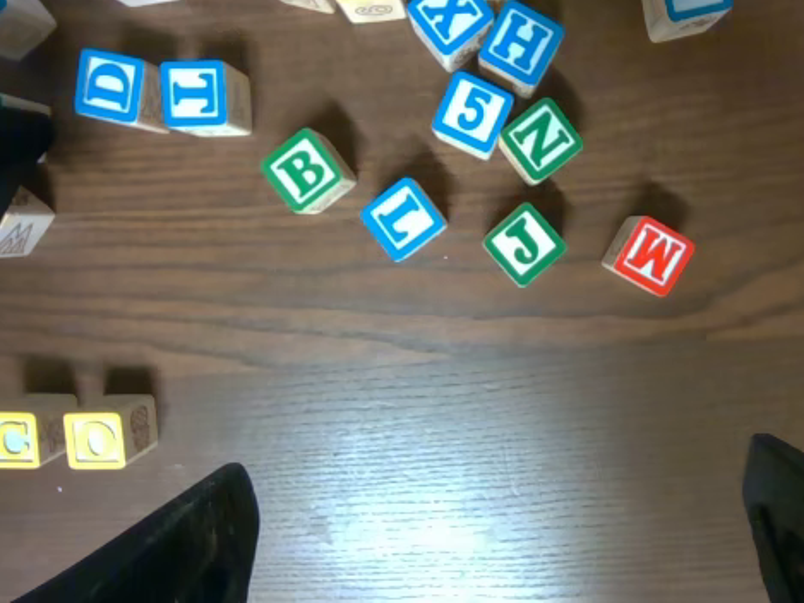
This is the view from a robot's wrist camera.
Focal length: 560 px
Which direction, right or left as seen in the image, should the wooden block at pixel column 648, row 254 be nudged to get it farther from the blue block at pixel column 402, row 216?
Right
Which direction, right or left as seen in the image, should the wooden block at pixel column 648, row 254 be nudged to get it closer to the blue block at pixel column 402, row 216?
Left
